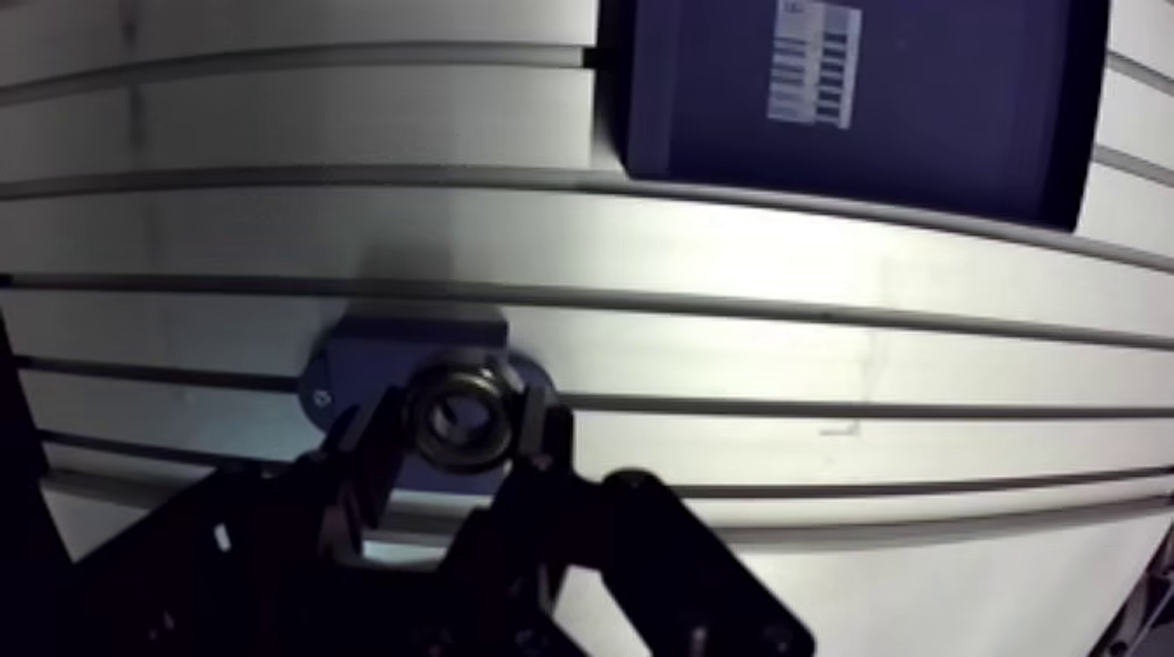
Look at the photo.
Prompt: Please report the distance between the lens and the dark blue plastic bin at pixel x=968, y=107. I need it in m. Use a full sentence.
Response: The dark blue plastic bin at pixel x=968, y=107 appears at a camera distance of 0.241 m.

